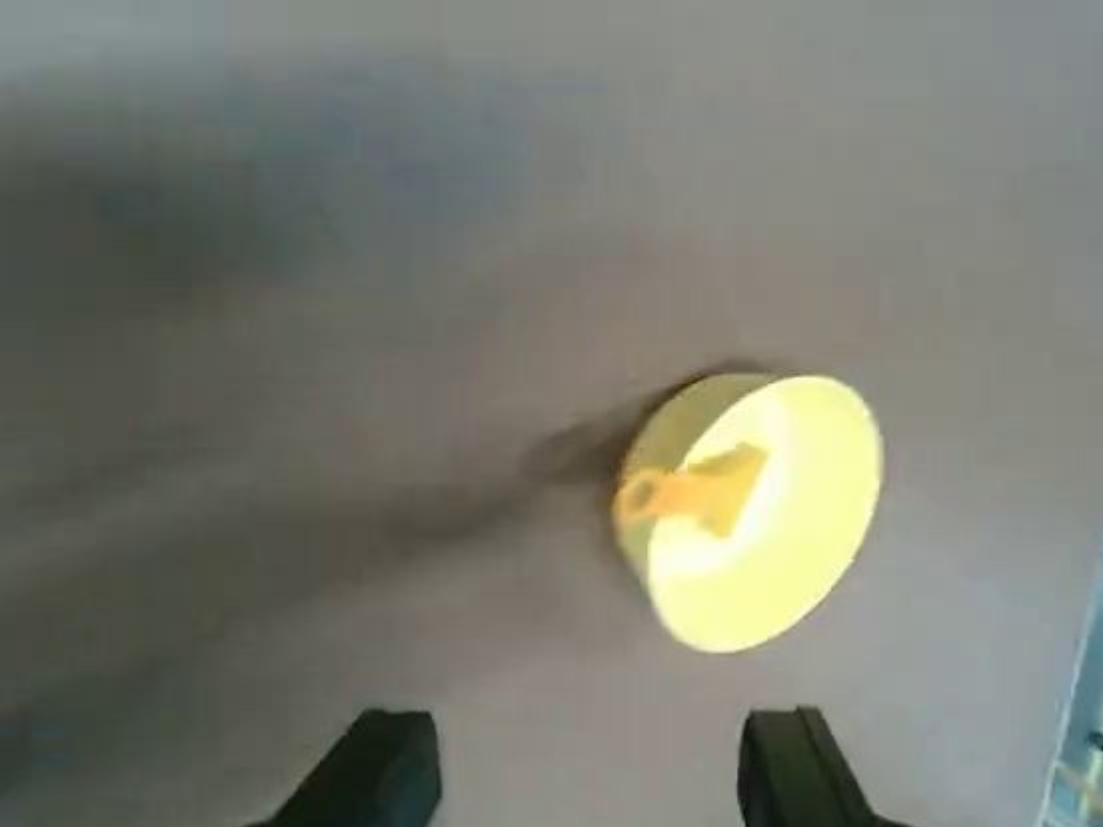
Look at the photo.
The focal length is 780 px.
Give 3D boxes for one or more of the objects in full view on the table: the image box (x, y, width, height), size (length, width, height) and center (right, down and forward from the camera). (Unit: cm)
- yellow cup: [613, 374, 270, 279], [11.6, 11.4, 4.5], [7.7, 3.6, 31.6] cm

